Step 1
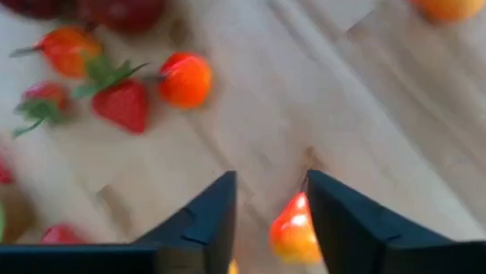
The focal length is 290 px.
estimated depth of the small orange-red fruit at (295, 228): 145 mm
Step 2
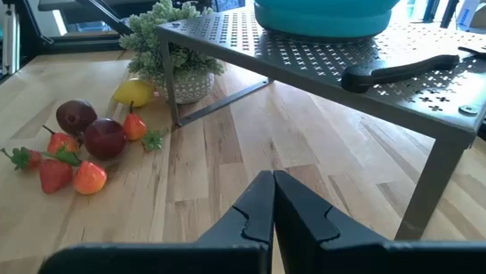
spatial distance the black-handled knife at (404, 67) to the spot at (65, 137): 355 mm
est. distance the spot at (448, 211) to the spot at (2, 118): 588 mm
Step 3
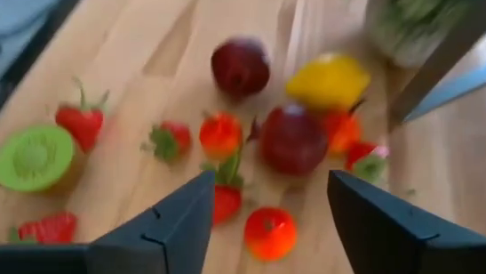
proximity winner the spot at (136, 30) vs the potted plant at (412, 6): the potted plant at (412, 6)
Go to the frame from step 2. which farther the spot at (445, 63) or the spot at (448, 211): the spot at (448, 211)
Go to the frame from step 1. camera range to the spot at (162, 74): 151 mm
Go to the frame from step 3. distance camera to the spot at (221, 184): 179 mm
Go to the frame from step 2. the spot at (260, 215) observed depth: 70 mm
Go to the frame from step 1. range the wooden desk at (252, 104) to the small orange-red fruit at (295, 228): 73 mm
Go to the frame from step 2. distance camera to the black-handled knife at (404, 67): 199 mm
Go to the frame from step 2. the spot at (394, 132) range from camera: 386 mm
